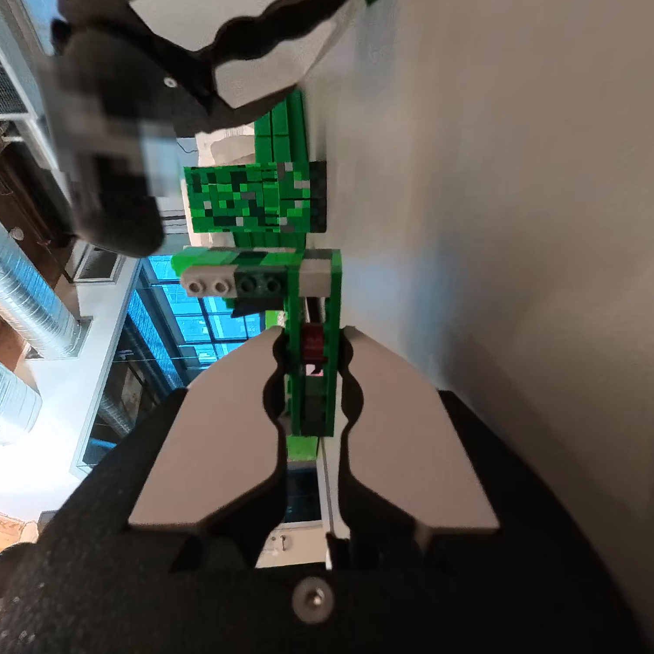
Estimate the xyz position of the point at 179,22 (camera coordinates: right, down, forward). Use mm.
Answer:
(-63, -129, 160)

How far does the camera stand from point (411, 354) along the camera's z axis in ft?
0.471

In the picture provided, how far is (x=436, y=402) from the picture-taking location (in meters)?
0.091

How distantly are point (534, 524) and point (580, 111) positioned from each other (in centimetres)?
7.1

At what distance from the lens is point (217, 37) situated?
0.167 meters

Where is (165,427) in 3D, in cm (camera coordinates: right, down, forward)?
(-3.8, 2.4, 7.9)

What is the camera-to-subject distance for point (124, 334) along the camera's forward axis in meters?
4.435

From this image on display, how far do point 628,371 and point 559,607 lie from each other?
0.037 metres

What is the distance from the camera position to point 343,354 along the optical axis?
12.1cm

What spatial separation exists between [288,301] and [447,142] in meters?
0.066

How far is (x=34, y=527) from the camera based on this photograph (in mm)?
3133

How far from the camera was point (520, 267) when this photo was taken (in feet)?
0.259

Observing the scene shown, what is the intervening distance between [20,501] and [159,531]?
407.6cm

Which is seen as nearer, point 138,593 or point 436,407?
point 138,593

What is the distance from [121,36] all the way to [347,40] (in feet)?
0.467

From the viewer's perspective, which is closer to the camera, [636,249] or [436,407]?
[636,249]

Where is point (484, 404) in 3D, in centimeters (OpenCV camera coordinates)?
(4.1, 2.1, 9.3)

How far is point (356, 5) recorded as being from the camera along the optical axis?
162 mm

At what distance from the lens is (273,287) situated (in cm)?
11.0

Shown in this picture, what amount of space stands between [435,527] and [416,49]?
0.150 meters
